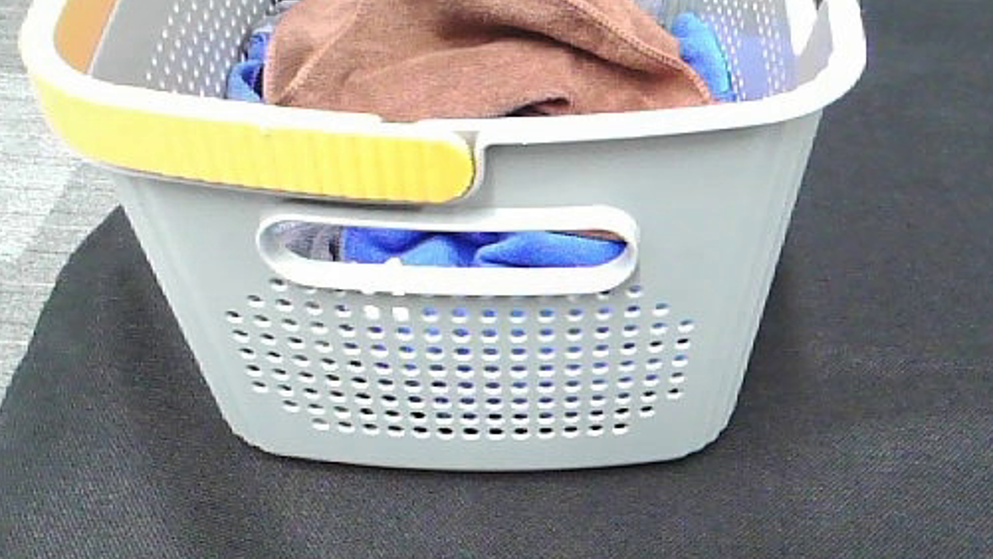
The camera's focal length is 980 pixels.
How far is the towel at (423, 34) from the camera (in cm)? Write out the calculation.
True size: about 19.3 cm
Opposite edges: (274, 34), (668, 34)
Size in the image = 668 - 274 = 394 px
Depth = focal length * true size / size in the image = 980 * 19.3 / 394 = 48.0 cm
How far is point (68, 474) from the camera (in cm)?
42.0
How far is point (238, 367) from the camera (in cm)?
37.4
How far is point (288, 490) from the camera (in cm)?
41.9
